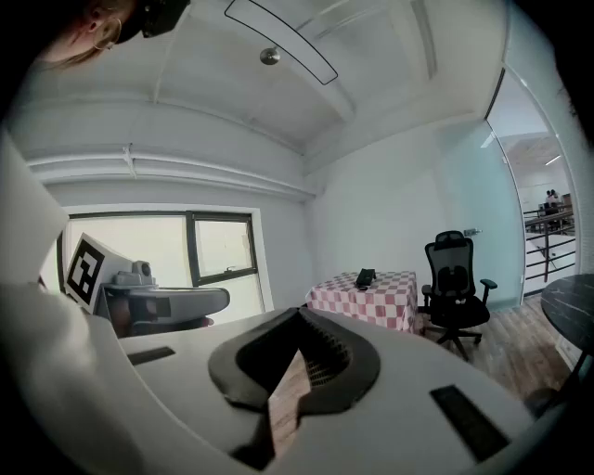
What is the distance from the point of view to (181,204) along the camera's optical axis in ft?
4.19

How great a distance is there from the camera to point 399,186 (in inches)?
63.02

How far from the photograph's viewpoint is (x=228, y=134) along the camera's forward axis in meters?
1.69

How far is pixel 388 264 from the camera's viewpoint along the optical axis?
1749mm

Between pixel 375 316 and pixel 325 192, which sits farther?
pixel 325 192

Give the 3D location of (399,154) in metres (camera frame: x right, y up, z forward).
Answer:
(1.396, 1.152, 1.539)

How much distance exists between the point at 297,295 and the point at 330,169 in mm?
2261

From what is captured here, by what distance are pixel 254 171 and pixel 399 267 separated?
221.3 cm

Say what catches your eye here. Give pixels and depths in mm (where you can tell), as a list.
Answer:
- black office chair (454, 279)
- telephone (365, 277): 1097 mm
- red-and-white checked cloth (379, 303): 821 mm

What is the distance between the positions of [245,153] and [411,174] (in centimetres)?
236.9

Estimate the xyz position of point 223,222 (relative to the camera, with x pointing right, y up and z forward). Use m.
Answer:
(-1.099, 0.219, 1.887)

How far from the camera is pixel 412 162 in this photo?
143.9 cm

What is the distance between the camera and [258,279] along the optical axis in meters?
2.09

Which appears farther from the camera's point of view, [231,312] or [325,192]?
[325,192]

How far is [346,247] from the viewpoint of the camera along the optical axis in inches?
85.90

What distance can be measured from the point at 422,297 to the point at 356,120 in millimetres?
3009

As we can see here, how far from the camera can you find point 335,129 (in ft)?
7.48

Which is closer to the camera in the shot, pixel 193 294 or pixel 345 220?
pixel 193 294
